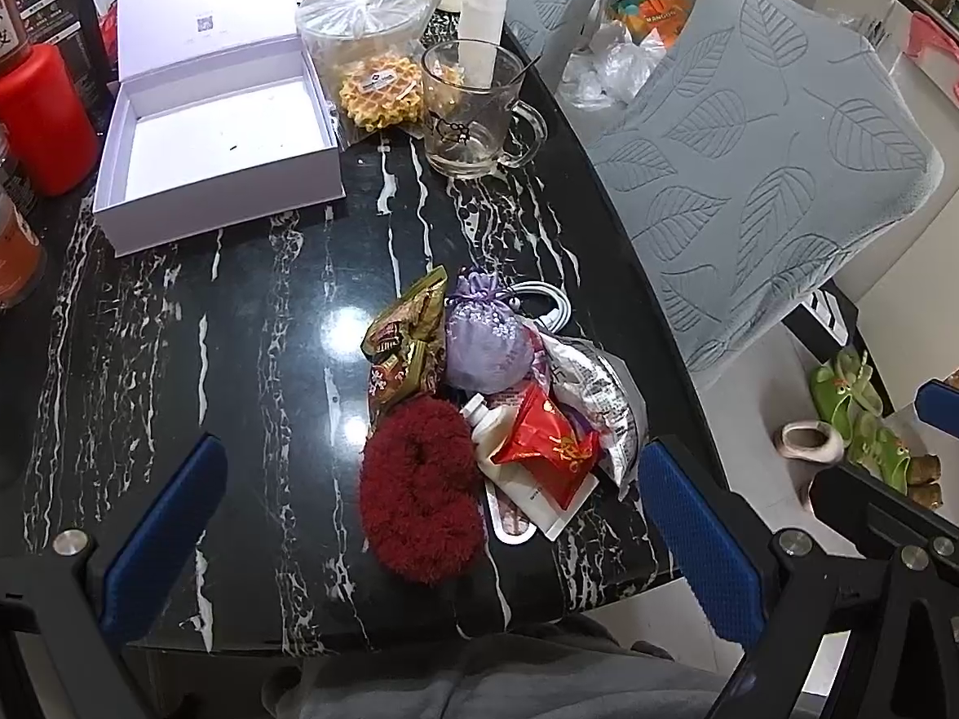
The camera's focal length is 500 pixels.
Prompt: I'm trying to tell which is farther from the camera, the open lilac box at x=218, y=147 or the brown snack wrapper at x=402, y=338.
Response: the open lilac box

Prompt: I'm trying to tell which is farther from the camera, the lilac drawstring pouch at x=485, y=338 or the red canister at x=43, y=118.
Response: the red canister

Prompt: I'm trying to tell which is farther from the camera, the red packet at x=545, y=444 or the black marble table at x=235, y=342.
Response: the black marble table

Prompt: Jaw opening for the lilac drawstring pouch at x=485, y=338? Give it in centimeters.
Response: 5.7 centimeters

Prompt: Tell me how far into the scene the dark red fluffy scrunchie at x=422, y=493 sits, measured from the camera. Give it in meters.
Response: 0.262 meters

